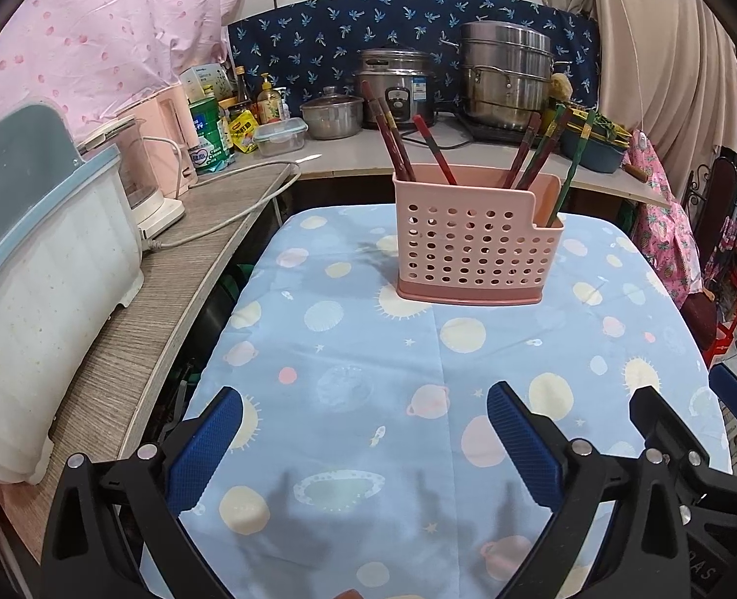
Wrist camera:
Seen from the camera, the pink perforated plastic utensil holder seen at (476, 239) lies at a depth of 28.5cm.
A string stretched from the pale blue planet-print cloth seen at (361, 371) to the pink perforated plastic utensil holder seen at (476, 239) would measure 17.5cm.
The actual distance between point (208, 257) and point (351, 364) is close to 23.2cm.
The estimated depth of the pale blue planet-print cloth seen at (361, 371) from the camera is 29.3cm.
Point (288, 299) lies at roughly 37.2cm from the camera.
